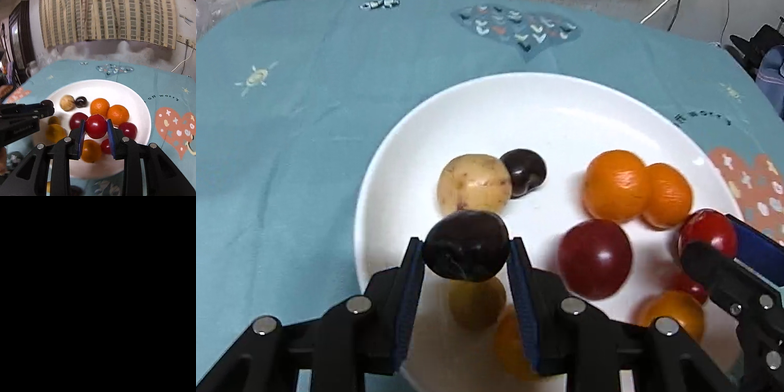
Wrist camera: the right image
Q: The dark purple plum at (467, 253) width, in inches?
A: 1.2 inches
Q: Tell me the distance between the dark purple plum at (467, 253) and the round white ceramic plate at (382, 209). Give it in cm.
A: 7.0 centimetres
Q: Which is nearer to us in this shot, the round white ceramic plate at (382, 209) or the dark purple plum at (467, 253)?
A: the dark purple plum
